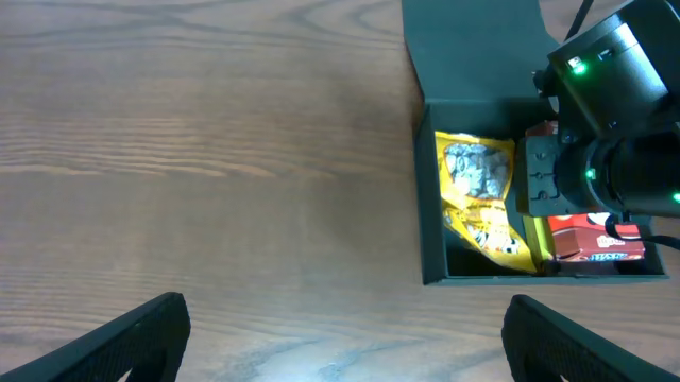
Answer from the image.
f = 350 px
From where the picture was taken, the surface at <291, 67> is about 47.0 cm away.
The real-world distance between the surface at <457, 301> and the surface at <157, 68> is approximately 48.9 cm.
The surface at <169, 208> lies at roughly 40.9 cm from the camera.
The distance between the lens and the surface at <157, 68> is 47.4 cm.
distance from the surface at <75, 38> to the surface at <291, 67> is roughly 32.1 cm
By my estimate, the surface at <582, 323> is 36.0 cm from the camera.
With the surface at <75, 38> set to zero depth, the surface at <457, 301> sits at -12.4 cm.
